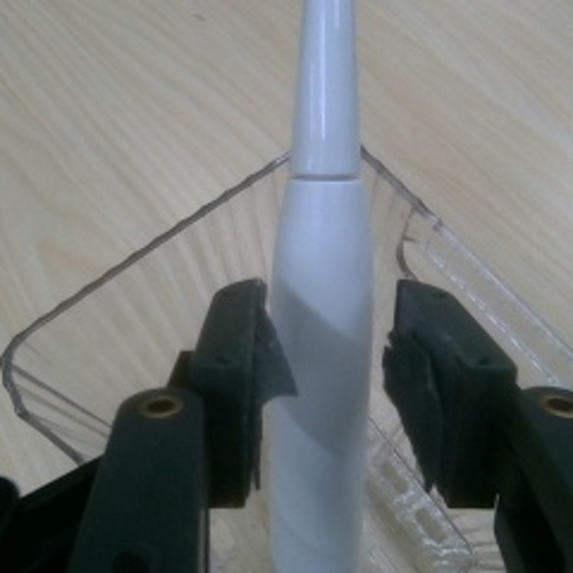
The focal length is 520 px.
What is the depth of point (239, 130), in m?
0.275
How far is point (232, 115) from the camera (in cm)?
28.0
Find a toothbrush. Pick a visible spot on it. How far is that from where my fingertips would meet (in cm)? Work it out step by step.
Where the fingertips would meet: pixel (321, 316), depth: about 11.2 cm
Toothbrush: pixel (321, 280), depth: about 8.5 cm
Forward = object depth - fingertip depth = 8.5 - 11.2 = -2.7 cm
Right of the fingertips: about -0.2 cm
Down from the fingertips: about -0.7 cm
Straight-line distance = sqrt(forward^2 + right^2 + down^2) = sqrt((-2.7)^2 + (-0.2)^2 + (-0.7)^2) = 2.8 cm
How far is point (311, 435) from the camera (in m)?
0.093
